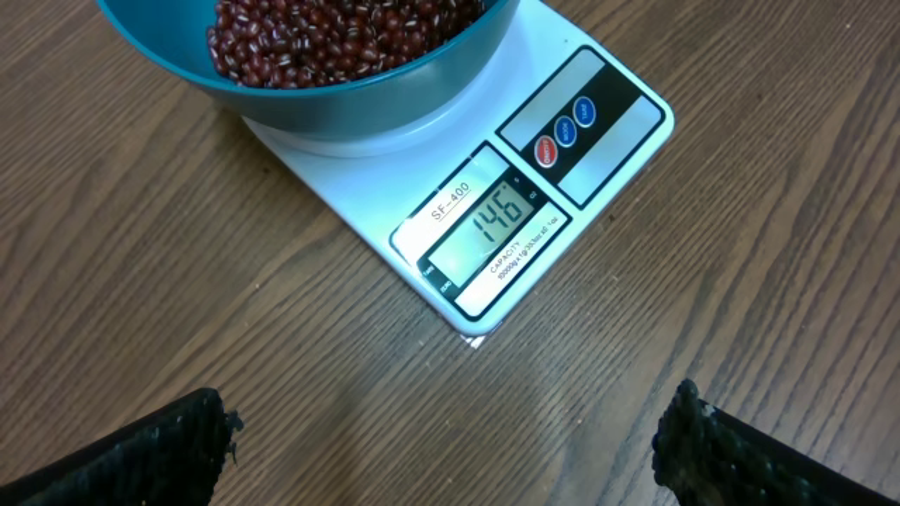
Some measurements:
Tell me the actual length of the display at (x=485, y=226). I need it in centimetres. about 5 centimeters
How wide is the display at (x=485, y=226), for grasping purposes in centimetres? about 2 centimeters
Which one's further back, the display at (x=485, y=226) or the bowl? the display
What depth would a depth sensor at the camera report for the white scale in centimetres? about 21 centimeters
